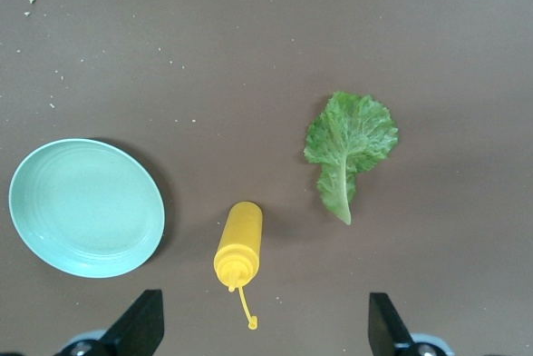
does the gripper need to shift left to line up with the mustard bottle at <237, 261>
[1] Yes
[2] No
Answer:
1
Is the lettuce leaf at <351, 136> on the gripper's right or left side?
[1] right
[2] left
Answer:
1
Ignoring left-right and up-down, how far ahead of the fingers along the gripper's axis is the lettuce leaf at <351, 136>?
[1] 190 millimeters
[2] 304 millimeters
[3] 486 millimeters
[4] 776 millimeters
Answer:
2
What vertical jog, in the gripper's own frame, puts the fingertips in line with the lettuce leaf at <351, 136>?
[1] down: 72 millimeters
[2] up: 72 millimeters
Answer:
2
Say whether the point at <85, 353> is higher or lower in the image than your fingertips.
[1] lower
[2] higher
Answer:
1
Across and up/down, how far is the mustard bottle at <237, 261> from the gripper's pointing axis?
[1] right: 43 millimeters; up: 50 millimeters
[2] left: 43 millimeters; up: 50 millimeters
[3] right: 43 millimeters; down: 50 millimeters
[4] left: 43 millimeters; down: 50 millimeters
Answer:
4
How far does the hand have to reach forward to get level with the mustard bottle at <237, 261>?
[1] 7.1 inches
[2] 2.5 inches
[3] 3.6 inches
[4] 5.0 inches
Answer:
1
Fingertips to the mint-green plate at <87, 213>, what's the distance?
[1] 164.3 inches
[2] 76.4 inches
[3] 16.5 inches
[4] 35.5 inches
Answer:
3
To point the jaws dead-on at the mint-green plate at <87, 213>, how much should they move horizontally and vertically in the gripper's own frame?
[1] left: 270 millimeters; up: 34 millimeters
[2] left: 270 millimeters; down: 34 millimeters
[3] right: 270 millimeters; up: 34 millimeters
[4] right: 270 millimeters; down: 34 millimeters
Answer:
2
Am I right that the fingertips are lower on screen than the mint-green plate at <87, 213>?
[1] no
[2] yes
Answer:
2
